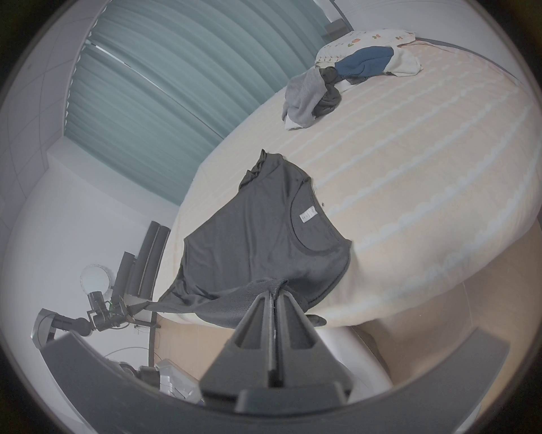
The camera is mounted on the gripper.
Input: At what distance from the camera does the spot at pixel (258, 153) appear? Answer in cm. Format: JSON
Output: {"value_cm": 56.3}
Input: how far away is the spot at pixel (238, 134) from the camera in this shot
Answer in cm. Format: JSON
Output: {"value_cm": 104.2}
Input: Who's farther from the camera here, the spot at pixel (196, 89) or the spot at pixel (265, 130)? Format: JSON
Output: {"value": "spot at pixel (196, 89)"}
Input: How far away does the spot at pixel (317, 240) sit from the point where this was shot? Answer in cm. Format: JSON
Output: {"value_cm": 22.7}
